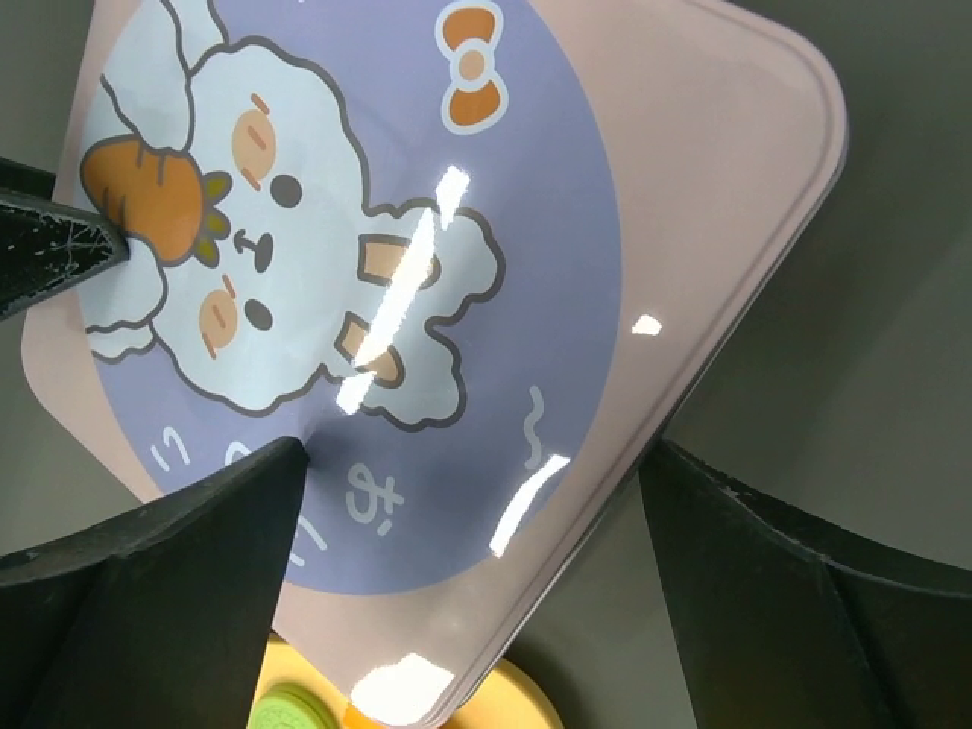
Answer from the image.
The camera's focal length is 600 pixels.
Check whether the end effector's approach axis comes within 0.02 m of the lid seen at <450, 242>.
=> Nope.
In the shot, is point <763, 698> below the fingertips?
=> Yep.
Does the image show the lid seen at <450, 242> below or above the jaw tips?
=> Above.
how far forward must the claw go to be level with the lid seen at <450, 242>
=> Roughly 18 mm.
